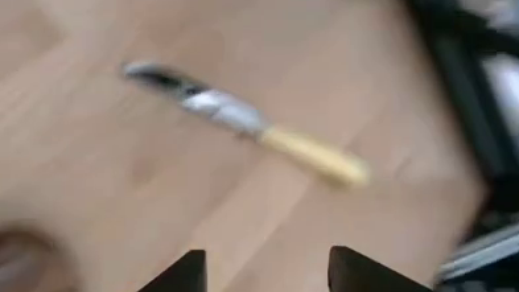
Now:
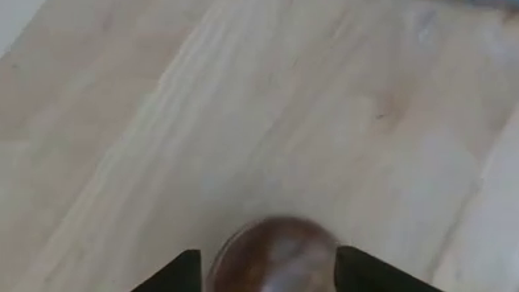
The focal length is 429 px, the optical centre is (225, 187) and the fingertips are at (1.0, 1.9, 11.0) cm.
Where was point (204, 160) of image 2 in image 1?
out of view
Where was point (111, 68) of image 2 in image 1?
out of view
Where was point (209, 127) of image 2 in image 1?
out of view
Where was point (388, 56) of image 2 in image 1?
[148, 138]
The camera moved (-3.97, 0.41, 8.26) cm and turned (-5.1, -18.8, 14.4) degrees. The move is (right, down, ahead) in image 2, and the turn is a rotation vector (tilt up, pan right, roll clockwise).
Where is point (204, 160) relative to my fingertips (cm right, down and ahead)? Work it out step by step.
In image 1: out of view, so can't triangulate
Depth ≈ 16.2 cm
Right of the camera = (x - centre x) × depth / focal length = (204 - 225) × 16.2 / 429 = -0.8 cm
Down from the camera = (y - centre y) × depth / focal length = (160 - 187) × 16.2 / 429 = -1.0 cm
Offset = (right, down, depth) - fingertips = (-0.8, -1.0, 16.2) - (1.0, 1.9, 11.0) = (-1.8, -2.9, 5.2) cm
Between the fingers? no
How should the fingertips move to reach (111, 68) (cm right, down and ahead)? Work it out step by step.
In image 1: out of view, so can't triangulate
Depth ≈ 15.5 cm
Right of the camera = (x - centre x) × depth / focal length = (111 - 225) × 15.5 / 429 = -4.1 cm
Down from the camera = (y - centre y) × depth / focal length = (68 - 187) × 15.5 / 429 = -4.3 cm
Offset = (right, down, depth) - fingertips = (-4.1, -4.3, 15.5) - (1.0, 1.9, 11.0) = (-5.1, -6.2, 4.5) cm
Between the fingers? no
